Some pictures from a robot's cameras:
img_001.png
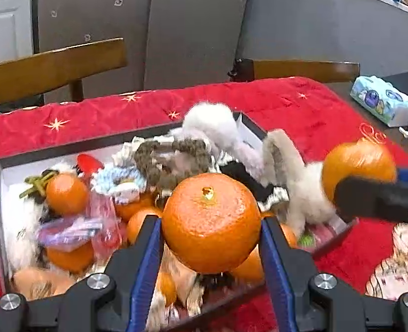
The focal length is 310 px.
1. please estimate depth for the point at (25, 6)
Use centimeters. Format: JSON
{"estimate_cm": 113.0}
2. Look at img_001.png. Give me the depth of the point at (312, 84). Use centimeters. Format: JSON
{"estimate_cm": 60.5}
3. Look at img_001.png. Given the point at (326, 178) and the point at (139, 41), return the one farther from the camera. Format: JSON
{"estimate": "point at (139, 41)"}
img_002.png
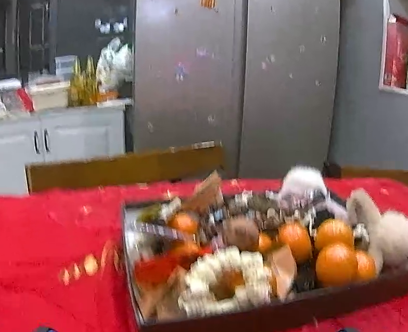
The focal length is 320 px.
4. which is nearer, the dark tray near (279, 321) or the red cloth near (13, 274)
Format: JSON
{"estimate": "dark tray"}
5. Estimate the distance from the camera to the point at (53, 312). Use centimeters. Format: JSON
{"estimate_cm": 24.3}
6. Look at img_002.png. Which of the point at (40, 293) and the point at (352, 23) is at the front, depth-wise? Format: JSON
{"estimate": "point at (40, 293)"}
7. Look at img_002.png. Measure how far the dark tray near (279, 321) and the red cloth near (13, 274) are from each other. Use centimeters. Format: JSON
{"estimate_cm": 27.9}
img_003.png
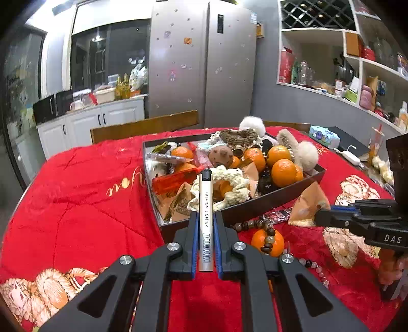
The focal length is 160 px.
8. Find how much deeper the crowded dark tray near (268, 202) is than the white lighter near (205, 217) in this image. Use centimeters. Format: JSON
{"estimate_cm": 8.3}
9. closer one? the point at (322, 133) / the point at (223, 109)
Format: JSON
{"estimate": "point at (322, 133)"}
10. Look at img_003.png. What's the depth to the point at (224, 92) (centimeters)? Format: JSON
{"estimate_cm": 115.7}
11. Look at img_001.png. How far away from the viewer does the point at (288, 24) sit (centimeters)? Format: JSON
{"estimate_cm": 114.4}
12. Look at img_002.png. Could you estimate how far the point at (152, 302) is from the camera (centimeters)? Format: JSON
{"estimate_cm": 24.3}
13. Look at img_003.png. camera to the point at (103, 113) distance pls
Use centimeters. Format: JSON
{"estimate_cm": 121.4}
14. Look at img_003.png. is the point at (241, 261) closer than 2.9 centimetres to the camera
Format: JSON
{"estimate": false}
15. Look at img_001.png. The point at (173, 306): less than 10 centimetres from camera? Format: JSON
{"estimate": false}
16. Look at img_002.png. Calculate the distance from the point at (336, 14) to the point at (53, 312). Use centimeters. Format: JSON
{"estimate_cm": 154.9}
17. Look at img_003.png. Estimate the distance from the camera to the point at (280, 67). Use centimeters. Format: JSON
{"estimate_cm": 92.0}
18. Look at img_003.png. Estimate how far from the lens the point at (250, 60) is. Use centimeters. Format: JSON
{"estimate_cm": 105.0}
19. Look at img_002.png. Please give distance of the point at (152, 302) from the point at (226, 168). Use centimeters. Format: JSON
{"estimate_cm": 116.6}
